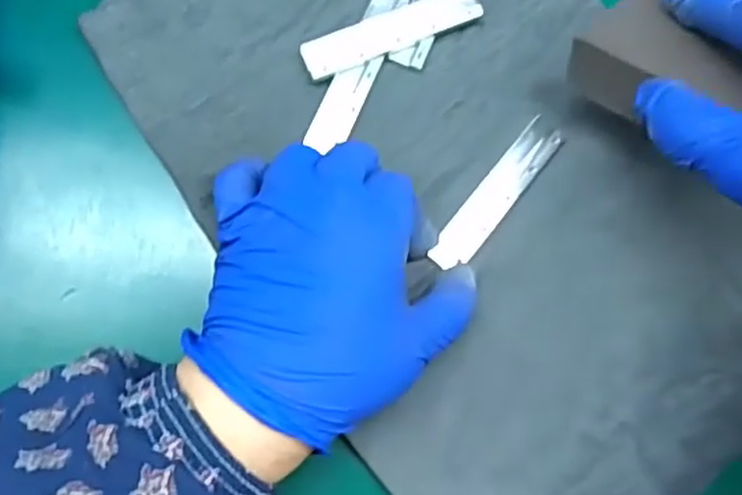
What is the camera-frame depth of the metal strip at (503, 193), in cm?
31.3
